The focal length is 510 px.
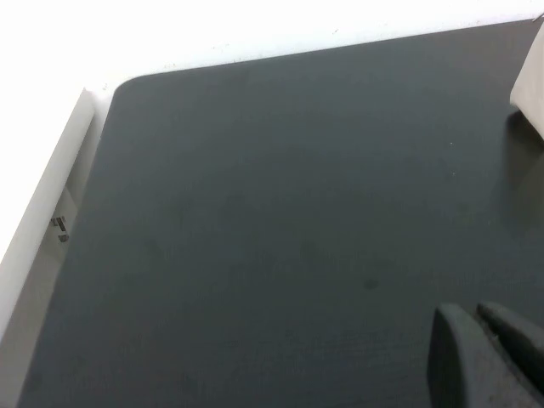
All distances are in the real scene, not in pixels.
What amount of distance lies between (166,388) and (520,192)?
0.836ft

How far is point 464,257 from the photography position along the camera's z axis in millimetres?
308

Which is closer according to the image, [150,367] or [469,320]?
[469,320]

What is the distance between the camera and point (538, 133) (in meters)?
0.388

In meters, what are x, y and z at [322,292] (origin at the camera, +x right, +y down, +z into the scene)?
(0.032, 0.048, 0.302)

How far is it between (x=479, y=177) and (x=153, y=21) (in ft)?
1.167

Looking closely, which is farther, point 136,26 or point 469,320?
point 136,26

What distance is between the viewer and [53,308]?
32.3 centimetres

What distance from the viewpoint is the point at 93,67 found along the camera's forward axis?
55.0 cm

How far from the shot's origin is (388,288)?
298 mm

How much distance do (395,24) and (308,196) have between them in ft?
0.926

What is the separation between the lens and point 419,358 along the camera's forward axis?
0.865 ft

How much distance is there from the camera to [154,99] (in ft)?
1.665

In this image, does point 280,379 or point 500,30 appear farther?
point 500,30

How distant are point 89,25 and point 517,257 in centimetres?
45.0

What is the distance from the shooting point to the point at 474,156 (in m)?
0.376

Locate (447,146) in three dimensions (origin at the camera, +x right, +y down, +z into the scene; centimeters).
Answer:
(13.5, -4.9, 38.9)

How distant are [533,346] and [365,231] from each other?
0.807ft

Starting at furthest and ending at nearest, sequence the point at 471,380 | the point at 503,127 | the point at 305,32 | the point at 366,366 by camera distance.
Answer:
1. the point at 305,32
2. the point at 503,127
3. the point at 366,366
4. the point at 471,380

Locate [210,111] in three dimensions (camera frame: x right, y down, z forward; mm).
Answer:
(-54, -92, 476)

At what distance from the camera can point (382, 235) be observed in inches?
12.98

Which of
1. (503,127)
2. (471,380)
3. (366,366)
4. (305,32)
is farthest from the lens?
(305,32)
